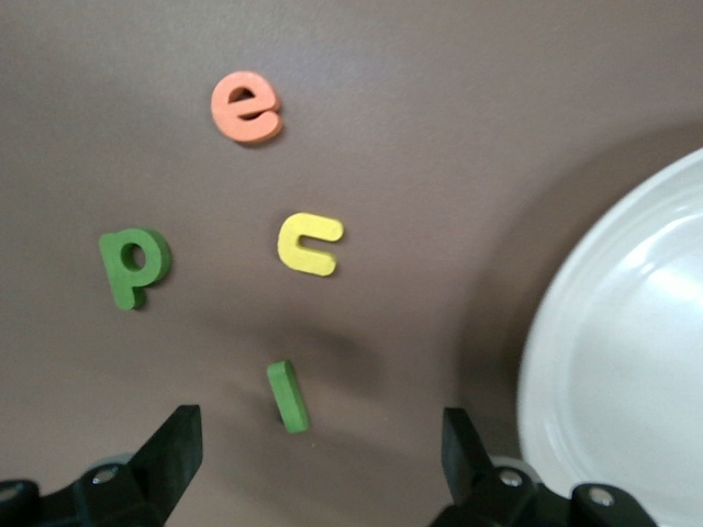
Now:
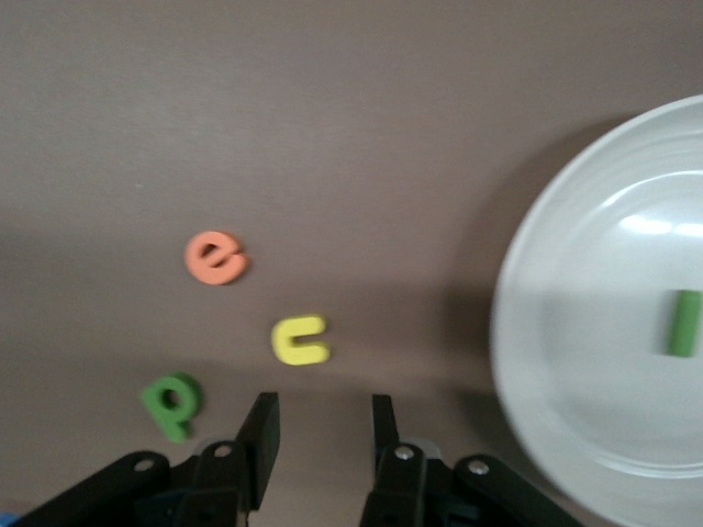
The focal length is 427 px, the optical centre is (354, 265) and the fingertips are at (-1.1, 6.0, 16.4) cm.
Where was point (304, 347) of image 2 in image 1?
[308, 252]
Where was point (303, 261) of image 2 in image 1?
[344, 152]
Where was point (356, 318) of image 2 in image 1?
[379, 241]
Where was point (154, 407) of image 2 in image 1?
[111, 260]
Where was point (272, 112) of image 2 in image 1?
out of view
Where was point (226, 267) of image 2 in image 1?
[254, 124]
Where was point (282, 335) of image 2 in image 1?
[290, 229]
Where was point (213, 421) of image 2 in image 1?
[174, 298]
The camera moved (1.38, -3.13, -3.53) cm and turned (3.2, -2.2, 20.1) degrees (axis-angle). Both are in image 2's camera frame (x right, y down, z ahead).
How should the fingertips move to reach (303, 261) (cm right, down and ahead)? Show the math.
In image 1: (344, 152)
Lens distortion: small
Without the rotation = (344, 152) rotated by (-3.2, 2.2, -20.1) degrees = (327, 184)
Shift in y = 184 - 261 = -77 px
Pixels from centre = 184 - 265 = -81 px
Depth = (focal length * move down - pixels from centre * move ahead) / shift = (427 * (-3.13) - (-81) * (-3.53)) / (-77) = (-1336.51 - 285.93) / (-77) = -1622.44 / (-77) = 21.1 cm
Right of the camera = (x - centre x) * depth / focal length = (303 - 354) * 21.1 / 427 = -2.5 cm
Down from the camera = (y - centre y) * depth / focal length = (261 - 265) * 21.1 / 427 = -0.2 cm
Offset = (right, down, depth) - fingertips = (-2.5, -0.2, 21.1) - (-1.1, 6.0, 16.4) = (-1.4, -6.2, 4.7) cm
Between the fingers? no
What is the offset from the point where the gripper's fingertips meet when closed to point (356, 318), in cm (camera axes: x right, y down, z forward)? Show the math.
In image 1: (379, 241)
Lens distortion: small
Without the rotation = (379, 241) rotated by (-3.2, 2.2, -20.1) degrees = (389, 254)
Shift in y = 254 - 318 = -64 px
Pixels from centre = 254 - 265 = -11 px
Depth = (focal length * move down - pixels from centre * move ahead) / shift = (427 * (-3.13) - (-11) * (-3.53)) / (-64) = (-1336.51 - 38.83) / (-64) = -1375.34 / (-64) = 21.5 cm
Right of the camera = (x - centre x) * depth / focal length = (356 - 354) * 21.5 / 427 = 0.1 cm
Down from the camera = (y - centre y) * depth / focal length = (318 - 265) * 21.5 / 427 = 2.7 cm
Offset = (right, down, depth) - fingertips = (0.1, 2.7, 21.5) - (-1.1, 6.0, 16.4) = (1.2, -3.3, 5.1) cm
Between the fingers? no
